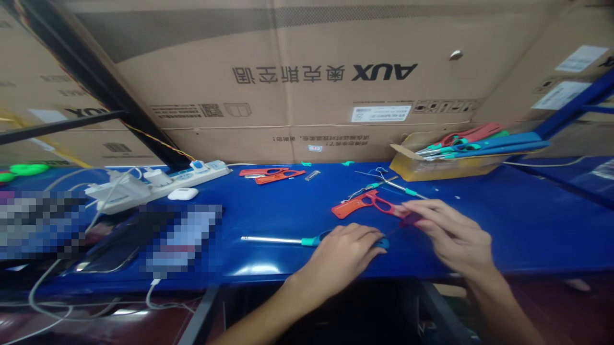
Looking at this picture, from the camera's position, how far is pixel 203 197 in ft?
1.289

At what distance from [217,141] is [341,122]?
0.373 meters

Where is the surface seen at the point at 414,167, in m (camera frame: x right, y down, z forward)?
(0.278, -0.019, 0.416)

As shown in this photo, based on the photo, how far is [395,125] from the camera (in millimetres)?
428

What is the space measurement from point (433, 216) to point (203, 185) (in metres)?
0.510

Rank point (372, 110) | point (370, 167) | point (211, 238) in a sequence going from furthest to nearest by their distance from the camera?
1. point (370, 167)
2. point (372, 110)
3. point (211, 238)

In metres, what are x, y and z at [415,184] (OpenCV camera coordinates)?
(0.304, 0.047, 0.452)

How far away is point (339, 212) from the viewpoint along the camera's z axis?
1.129ft

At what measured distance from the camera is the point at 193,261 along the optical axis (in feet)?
0.961

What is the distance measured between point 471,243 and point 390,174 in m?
0.319

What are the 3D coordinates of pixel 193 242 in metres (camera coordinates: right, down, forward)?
(-0.233, 0.182, 0.303)

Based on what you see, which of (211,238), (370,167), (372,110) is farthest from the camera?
(370,167)

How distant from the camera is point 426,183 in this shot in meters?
0.456

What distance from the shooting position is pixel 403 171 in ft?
1.470

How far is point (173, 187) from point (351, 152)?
520mm

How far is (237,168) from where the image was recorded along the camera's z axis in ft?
1.670

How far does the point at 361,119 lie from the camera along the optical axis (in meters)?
0.410

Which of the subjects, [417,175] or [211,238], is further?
[417,175]

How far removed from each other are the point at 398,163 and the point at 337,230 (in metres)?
0.343

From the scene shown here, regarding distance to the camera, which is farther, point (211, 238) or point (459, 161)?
point (459, 161)

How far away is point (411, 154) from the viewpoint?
392 mm

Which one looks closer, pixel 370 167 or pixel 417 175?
pixel 417 175

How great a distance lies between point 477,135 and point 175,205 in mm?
796
